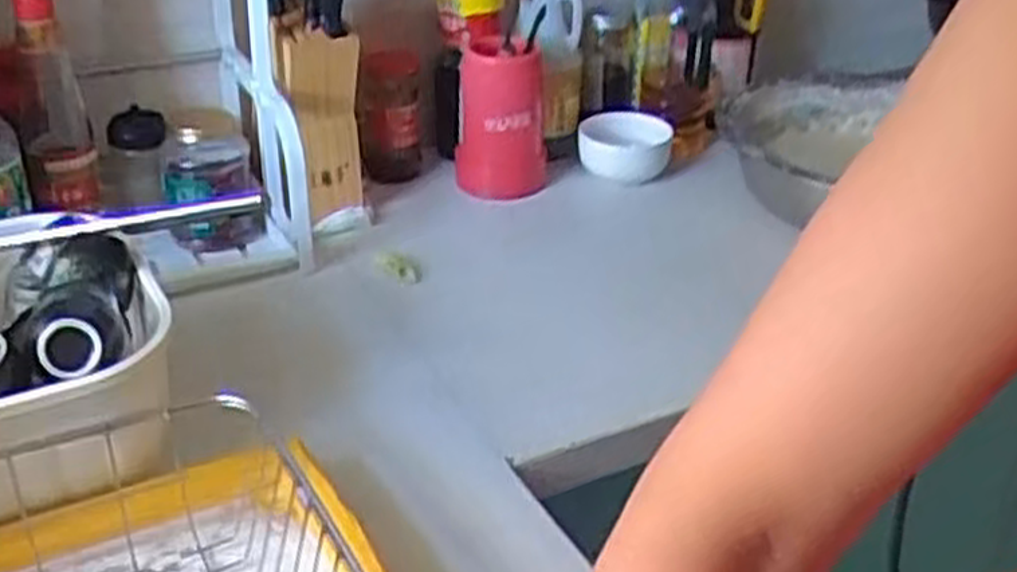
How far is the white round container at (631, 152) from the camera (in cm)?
124.3
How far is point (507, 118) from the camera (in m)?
1.151
